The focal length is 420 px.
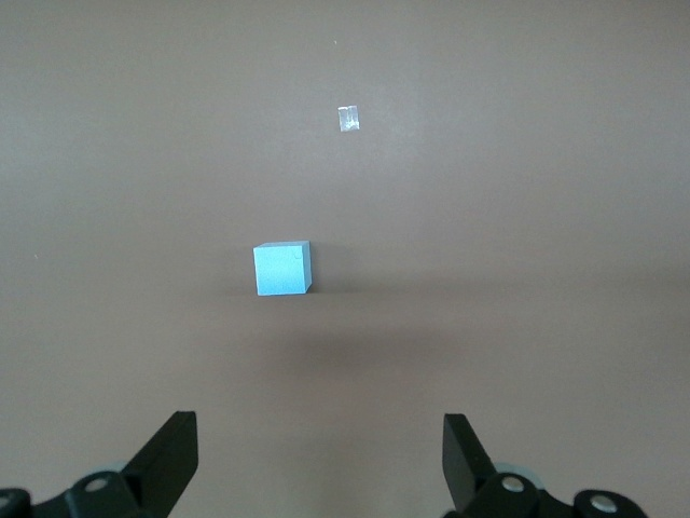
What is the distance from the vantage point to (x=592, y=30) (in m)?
0.507

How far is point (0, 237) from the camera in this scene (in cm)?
59.0

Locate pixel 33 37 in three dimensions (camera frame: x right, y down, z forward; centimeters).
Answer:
(-40.6, -29.2, 53.7)

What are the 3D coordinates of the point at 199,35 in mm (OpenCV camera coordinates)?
(-189, -291, 528)

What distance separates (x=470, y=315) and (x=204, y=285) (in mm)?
376

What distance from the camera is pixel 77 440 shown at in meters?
0.645

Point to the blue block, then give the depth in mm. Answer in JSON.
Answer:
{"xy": [281, 269], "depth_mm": 519}

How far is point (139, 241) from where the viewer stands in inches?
22.89

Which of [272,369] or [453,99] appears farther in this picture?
[272,369]

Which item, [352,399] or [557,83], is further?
[352,399]

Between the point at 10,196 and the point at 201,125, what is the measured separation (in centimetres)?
29.3

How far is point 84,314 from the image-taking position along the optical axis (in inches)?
23.85

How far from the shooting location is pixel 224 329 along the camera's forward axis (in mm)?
600

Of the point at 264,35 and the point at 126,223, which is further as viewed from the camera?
the point at 126,223

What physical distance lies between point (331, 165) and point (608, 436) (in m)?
0.556

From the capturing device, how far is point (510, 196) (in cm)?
54.8

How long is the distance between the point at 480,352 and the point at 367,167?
0.988 ft

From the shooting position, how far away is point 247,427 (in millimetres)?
628
